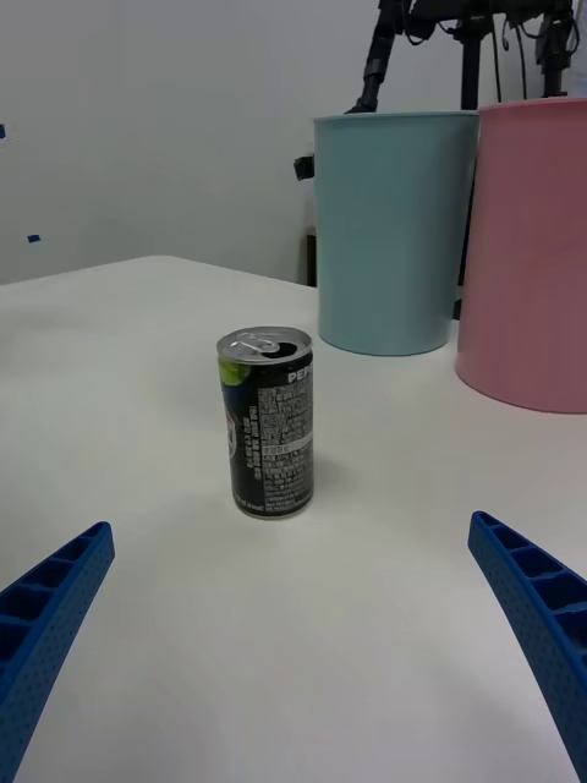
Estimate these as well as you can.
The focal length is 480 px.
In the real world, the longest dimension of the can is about 11.1 cm.
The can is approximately 4.7 cm in width.
